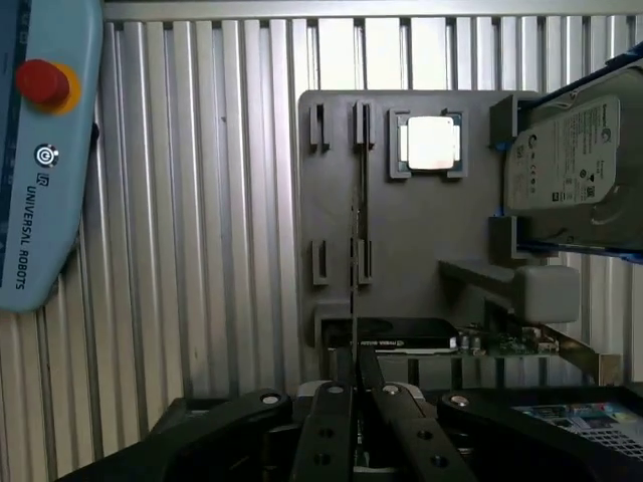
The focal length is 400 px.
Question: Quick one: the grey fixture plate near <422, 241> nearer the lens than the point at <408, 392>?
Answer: No

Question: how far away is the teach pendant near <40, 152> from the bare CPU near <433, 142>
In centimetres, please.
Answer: 30.1 cm

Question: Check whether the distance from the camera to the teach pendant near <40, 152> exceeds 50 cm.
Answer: No

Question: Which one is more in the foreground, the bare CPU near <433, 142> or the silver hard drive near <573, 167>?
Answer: The silver hard drive

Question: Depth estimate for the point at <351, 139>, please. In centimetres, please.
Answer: 33.1 cm

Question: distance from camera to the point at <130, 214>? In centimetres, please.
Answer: 33.5 cm

